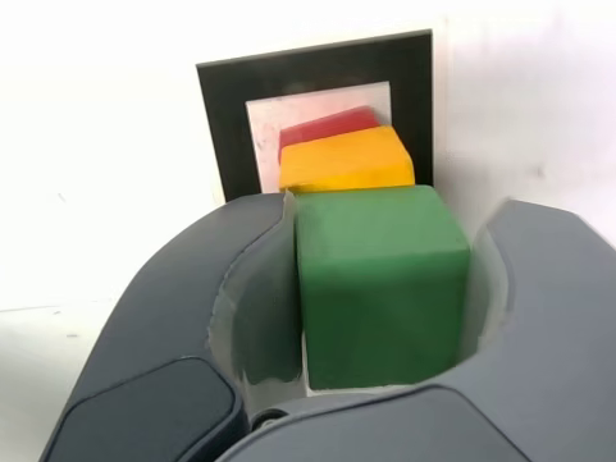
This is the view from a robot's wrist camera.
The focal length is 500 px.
The camera's distance to the point at x=402, y=73 comes out to 20.7 cm.
The real-world distance between the point at x=56, y=329 and the point at x=275, y=7 is approximately 19.9 cm.
The point at x=56, y=329 sits 26.4 cm from the camera.
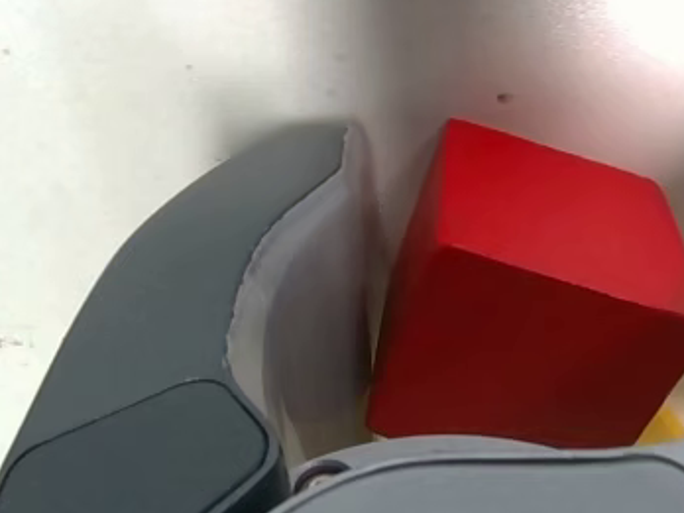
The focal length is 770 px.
The camera's distance to the red cube located at x=537, y=287 comes out to 10.6 cm.
The real-world distance between the red cube located at x=537, y=287 and the point at x=185, y=482 is approximately 5.7 cm.
The point at x=185, y=482 sits 7.0 cm from the camera.
